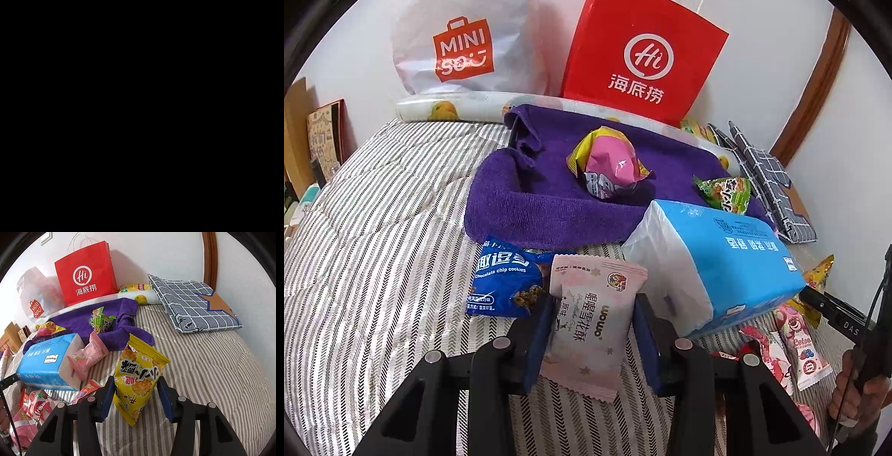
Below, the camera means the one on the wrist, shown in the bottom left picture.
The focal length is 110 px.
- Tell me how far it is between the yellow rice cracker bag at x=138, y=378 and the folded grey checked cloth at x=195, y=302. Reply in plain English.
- The distance separating the yellow rice cracker bag at x=138, y=378 and the folded grey checked cloth at x=195, y=302 is roughly 11.8 inches.
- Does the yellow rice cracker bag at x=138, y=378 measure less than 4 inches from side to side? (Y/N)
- Y
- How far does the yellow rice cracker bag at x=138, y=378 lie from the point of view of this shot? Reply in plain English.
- The z-distance from the camera to the yellow rice cracker bag at x=138, y=378 is 3.8 inches.
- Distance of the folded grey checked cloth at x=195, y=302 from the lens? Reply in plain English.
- Looking through the camera, the folded grey checked cloth at x=195, y=302 is about 10.4 inches away.
